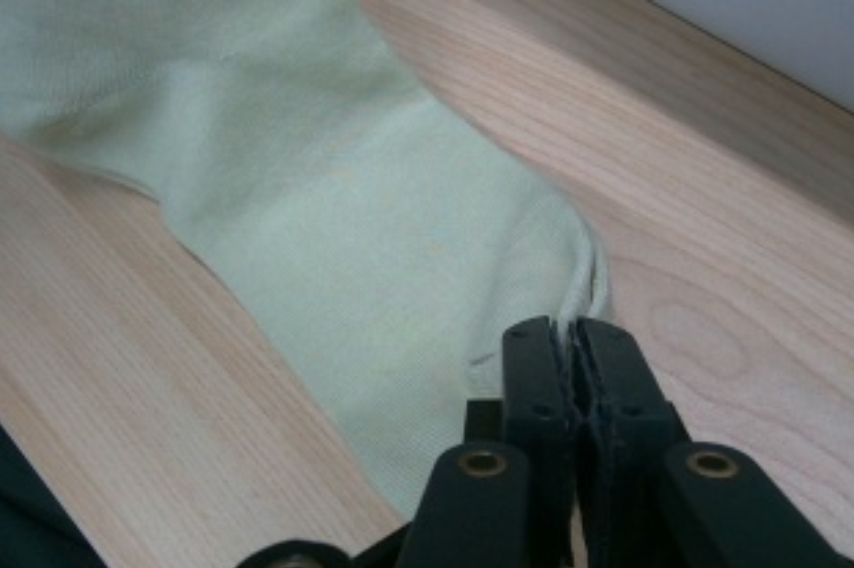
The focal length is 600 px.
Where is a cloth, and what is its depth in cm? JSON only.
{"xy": [391, 240], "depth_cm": 13.7}
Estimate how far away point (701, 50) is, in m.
0.16
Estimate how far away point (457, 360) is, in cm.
11.9
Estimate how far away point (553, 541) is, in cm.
7.6
